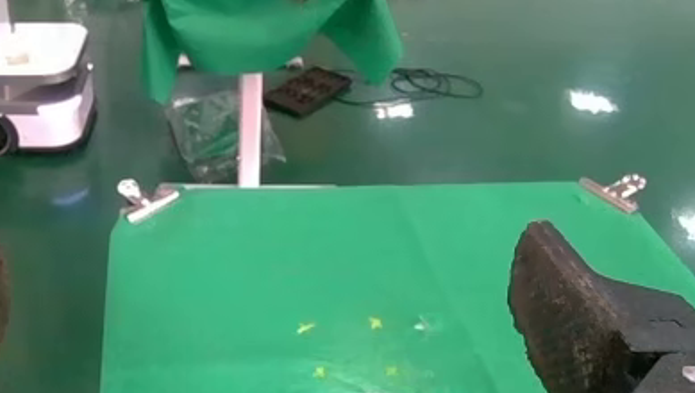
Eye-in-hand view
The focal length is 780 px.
depth offset point <660, 99> relative to point <513, 379> ... 7 feet
depth reading for point <50, 124> ... 7 feet
camera range to point <31, 333> ... 5 feet
sensor-to-point <370, 104> distance ... 9 feet
